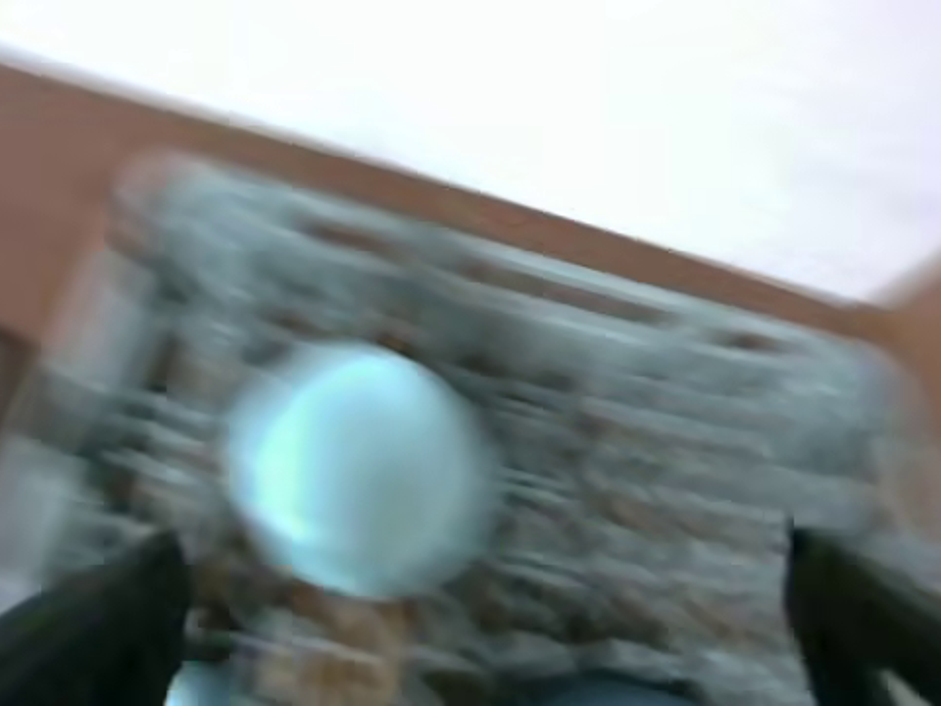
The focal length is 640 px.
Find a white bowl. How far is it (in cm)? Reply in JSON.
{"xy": [359, 467], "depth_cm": 28.0}
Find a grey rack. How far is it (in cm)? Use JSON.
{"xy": [640, 353], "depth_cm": 40.9}
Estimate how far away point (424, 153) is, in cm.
50.8
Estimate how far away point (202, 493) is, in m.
0.335
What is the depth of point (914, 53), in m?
0.421
